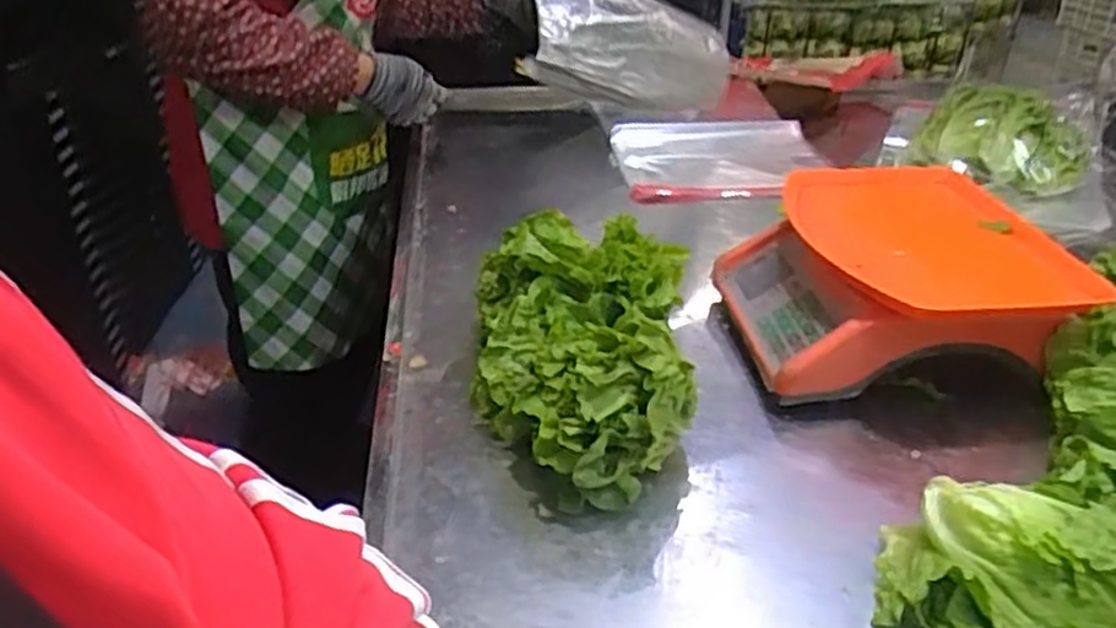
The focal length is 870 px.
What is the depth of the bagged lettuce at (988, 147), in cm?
125.8
